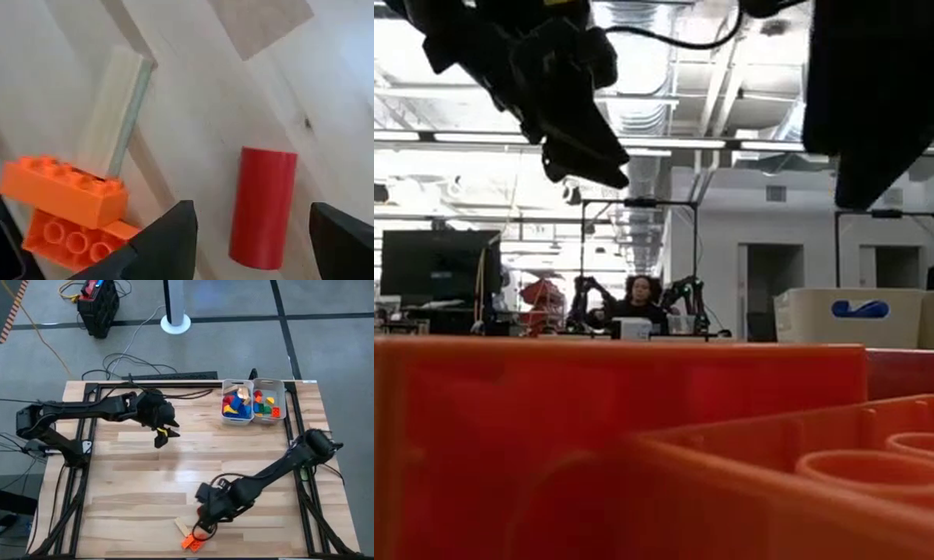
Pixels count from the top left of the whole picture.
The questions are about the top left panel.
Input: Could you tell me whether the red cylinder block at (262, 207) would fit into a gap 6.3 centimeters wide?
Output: yes
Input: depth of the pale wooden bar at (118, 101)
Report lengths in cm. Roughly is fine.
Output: 20 centimeters
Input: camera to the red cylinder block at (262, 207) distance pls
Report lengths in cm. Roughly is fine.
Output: 16 centimeters
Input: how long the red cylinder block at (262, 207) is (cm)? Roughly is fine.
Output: 6 centimeters
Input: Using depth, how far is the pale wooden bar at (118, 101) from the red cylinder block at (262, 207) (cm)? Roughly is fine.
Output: 10 centimeters
